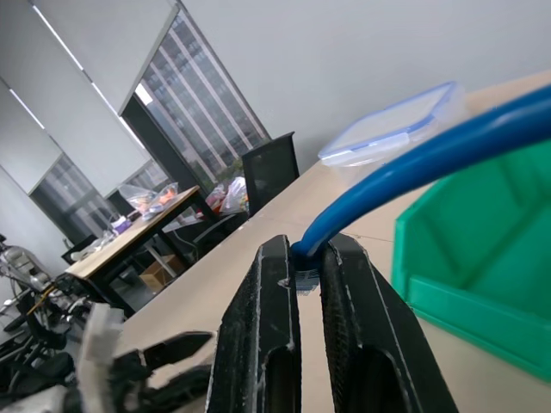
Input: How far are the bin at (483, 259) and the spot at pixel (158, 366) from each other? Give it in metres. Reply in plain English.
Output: That's roughly 0.271 meters.
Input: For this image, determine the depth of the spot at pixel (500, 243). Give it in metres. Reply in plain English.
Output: 0.251 meters or so.
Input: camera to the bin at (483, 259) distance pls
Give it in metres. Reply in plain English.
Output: I'd say 0.247 meters.
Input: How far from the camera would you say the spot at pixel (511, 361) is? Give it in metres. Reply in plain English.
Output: Somewhere near 0.176 meters.
